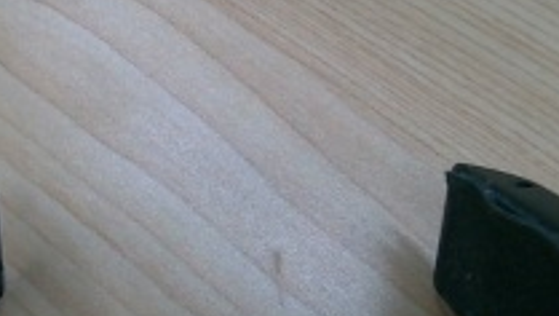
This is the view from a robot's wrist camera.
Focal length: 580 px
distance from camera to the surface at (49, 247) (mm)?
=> 100 millimeters
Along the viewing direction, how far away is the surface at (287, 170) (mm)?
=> 117 millimeters
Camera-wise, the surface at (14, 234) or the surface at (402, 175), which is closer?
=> the surface at (14, 234)
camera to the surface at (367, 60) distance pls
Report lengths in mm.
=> 134 millimeters
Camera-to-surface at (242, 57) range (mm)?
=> 128 millimeters
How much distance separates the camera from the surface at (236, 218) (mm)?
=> 110 millimeters
